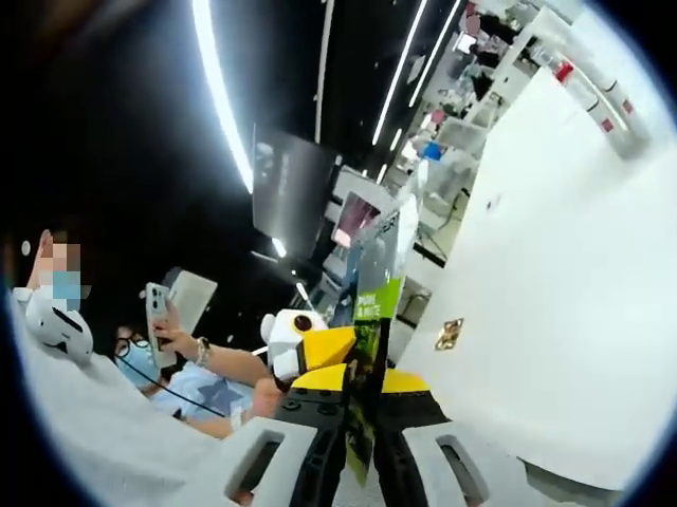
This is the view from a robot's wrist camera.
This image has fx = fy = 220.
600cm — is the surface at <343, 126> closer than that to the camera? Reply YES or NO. YES
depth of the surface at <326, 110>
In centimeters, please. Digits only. 293
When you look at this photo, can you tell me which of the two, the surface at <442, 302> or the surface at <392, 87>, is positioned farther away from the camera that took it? surface at <392, 87>
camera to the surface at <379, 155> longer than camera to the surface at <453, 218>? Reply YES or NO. YES
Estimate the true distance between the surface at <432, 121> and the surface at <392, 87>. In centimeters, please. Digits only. 146
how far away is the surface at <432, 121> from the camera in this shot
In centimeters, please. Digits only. 461
